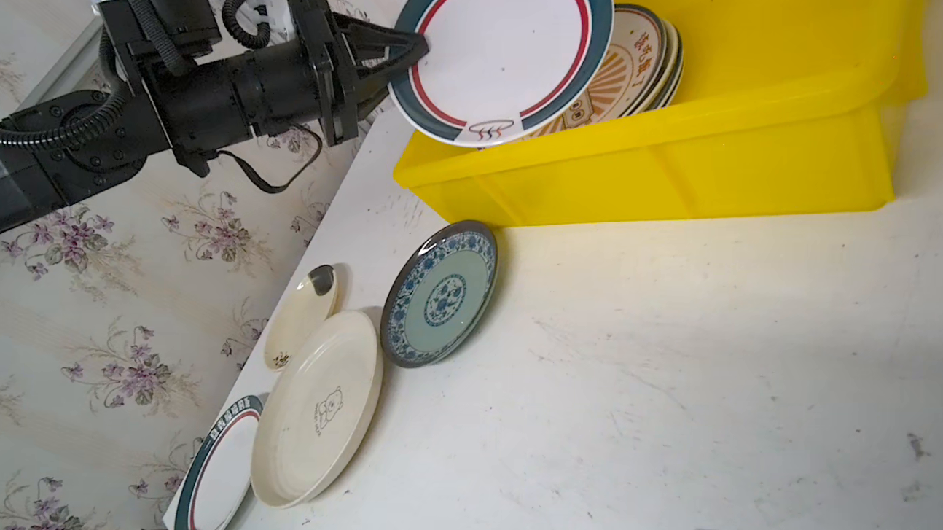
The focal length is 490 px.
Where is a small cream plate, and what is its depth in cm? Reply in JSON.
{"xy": [310, 303], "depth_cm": 69.3}
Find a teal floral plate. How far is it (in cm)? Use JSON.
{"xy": [445, 282], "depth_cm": 48.6}
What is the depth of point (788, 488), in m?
0.224
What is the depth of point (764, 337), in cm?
26.3
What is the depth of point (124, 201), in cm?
71.6
